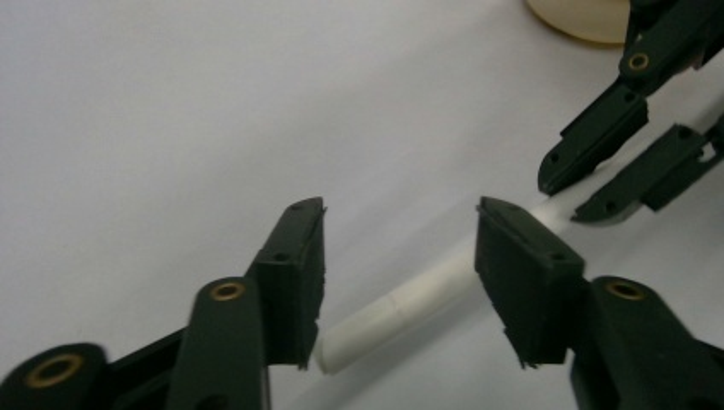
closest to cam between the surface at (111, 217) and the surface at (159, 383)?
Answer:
The surface at (159, 383) is closer.
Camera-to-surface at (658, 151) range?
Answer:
Its depth is about 4.2 in.
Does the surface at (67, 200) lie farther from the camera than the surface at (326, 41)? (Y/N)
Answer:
N.
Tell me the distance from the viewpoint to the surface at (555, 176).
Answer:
4.9 in from the camera.
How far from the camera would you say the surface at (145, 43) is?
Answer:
8.9 in, roughly.
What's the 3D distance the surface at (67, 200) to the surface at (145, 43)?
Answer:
That's roughly 4.4 in.
